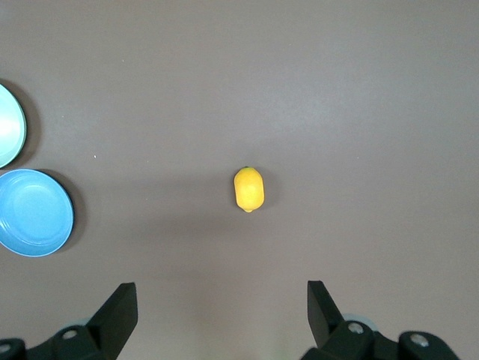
Q: Rotating the image by a full turn, which half holds the blue plate at (34, 214), left or right?
A: Left.
Q: Is a small leftward camera yaw a good way to centre the mint-green plate at (8, 124)?
A: Yes.
Q: A vertical line starts at the photo's centre and slides sideways. To reach a side edge without ever crossing the mint-green plate at (8, 124), which way should it slide, right or left?
A: Right.
